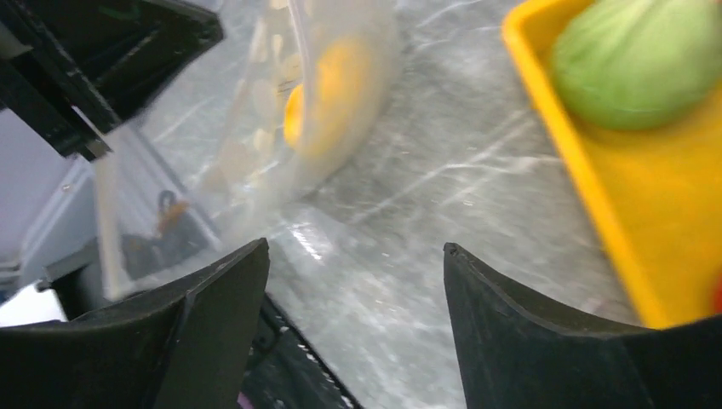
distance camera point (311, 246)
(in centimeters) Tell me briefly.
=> The z-distance from the camera to point (311, 246) is 38 cm.
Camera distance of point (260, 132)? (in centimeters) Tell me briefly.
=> In this image, the depth of point (260, 132) is roughly 42 cm.
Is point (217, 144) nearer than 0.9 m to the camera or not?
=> yes
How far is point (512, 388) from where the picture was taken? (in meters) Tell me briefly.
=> Relative to the camera, point (512, 388) sits at a depth of 0.08 m.
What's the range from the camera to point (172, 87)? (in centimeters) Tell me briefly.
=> The z-distance from the camera to point (172, 87) is 47 cm.
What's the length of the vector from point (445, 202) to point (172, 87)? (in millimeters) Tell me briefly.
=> A straight line from point (445, 202) to point (172, 87) would be 379 mm long.
